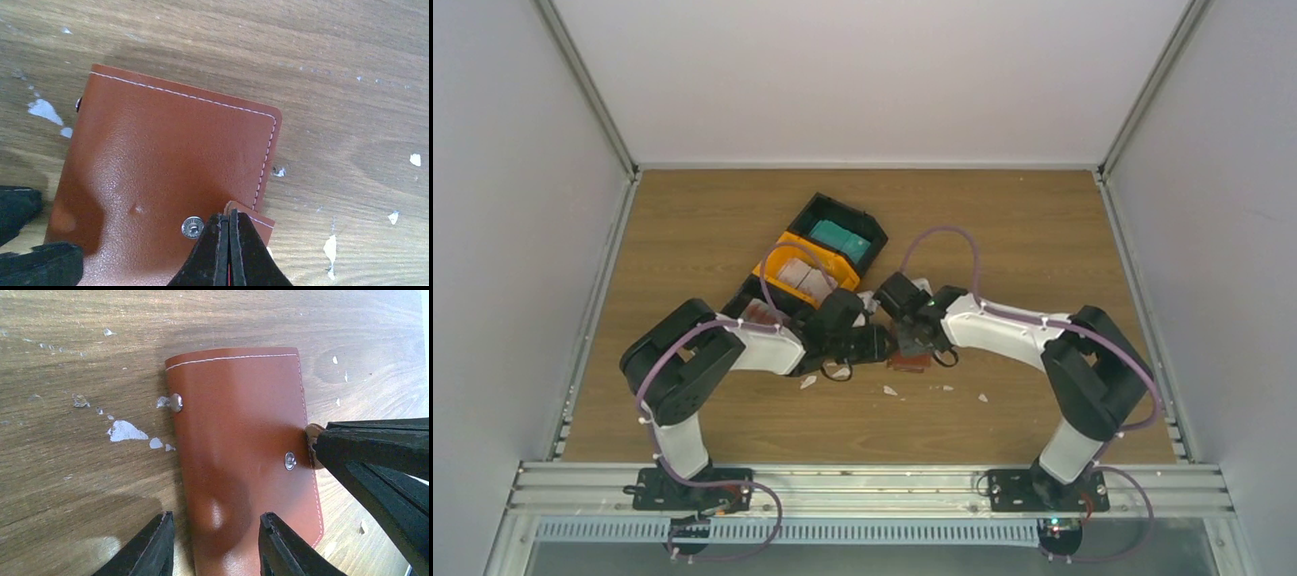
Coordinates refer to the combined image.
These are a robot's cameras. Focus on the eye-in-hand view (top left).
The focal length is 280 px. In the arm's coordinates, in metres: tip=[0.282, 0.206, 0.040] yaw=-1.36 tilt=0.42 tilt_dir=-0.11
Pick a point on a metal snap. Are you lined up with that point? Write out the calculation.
Metal snap: at (191, 227)
Spot straight below the gripper: (219, 203)
Error right in the image ≈ -0.012 m
Error up in the image ≈ 0.000 m
Image right, in the arm's axes = (cos(yaw), sin(yaw)) = (cos(-1.36), sin(-1.36)) = (0.209, -0.978)
Image up, in the arm's axes = (-sin(yaw), cos(yaw)) = (0.978, 0.209)
Move = error right × image right + error up × image up = -0.012 × (0.209, -0.978) + 0.000 × (0.978, 0.209) = (-0.003, 0.012) m
New position = tip + move = (0.282, 0.206) + (-0.003, 0.012) = (0.279, 0.218) m
Length of the move = √((-0.003)² + 0.012²) = 0.012 m
Lined up (within 0.02 m)? 0.012 < 0.02, so yes
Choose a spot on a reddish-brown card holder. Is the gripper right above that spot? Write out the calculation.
Reddish-brown card holder: at (163, 154)
Spot straight below the gripper: (219, 203)
Error right in the image ≈ -0.022 m
Error up in the image ≈ 0.026 m
Image right, in the arm's axes = (cos(yaw), sin(yaw)) = (cos(-1.36), sin(-1.36)) = (0.209, -0.978)
Image up, in the arm's axes = (-sin(yaw), cos(yaw)) = (0.978, 0.209)
Move = error right × image right + error up × image up = -0.022 × (0.209, -0.978) + 0.026 × (0.978, 0.209) = (0.021, 0.027) m
New position = tip + move = (0.282, 0.206) + (0.021, 0.027) = (0.303, 0.233) m
Length of the move = √(0.021² + 0.027²) = 0.034 m
Lined up (within 0.02 m)? 0.034 ≥ 0.02, so no
